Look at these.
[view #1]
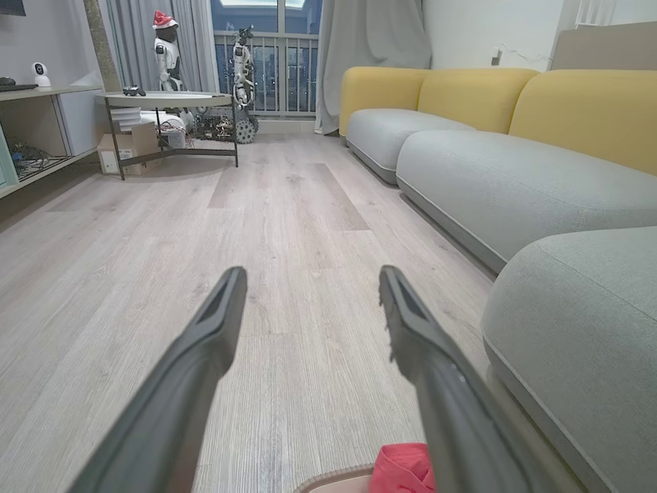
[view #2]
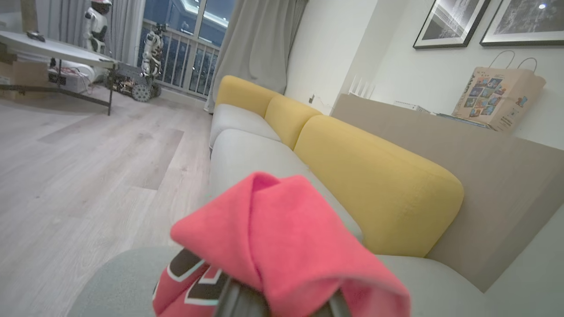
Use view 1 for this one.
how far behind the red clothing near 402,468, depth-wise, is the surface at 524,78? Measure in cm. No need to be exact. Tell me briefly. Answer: Roughly 134 cm farther from the camera.
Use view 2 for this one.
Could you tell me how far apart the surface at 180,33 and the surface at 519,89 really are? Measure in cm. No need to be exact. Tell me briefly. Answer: Around 374 cm.
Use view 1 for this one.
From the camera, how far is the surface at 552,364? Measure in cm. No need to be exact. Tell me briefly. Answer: About 54 cm from the camera.
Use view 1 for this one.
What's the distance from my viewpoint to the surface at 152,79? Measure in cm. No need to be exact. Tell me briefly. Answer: Depth: 293 cm.
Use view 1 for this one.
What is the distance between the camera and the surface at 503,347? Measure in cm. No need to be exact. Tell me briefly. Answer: About 64 cm.
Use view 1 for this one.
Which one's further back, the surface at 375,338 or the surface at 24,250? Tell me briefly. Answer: The more distant is the surface at 24,250.
